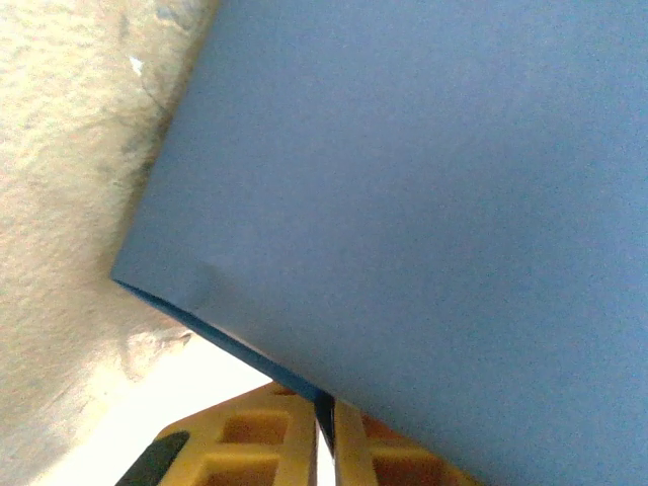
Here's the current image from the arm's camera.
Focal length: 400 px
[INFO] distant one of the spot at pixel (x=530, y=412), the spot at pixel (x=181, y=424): the spot at pixel (x=181, y=424)
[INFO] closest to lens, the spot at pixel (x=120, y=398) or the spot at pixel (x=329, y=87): the spot at pixel (x=329, y=87)
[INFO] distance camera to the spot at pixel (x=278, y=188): 4.6 centimeters
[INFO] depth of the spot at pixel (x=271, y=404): 7.3 centimeters
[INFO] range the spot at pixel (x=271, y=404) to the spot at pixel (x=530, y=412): 4.7 centimeters
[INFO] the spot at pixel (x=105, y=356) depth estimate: 6.9 centimeters
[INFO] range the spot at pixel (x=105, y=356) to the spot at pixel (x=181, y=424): 1.8 centimeters
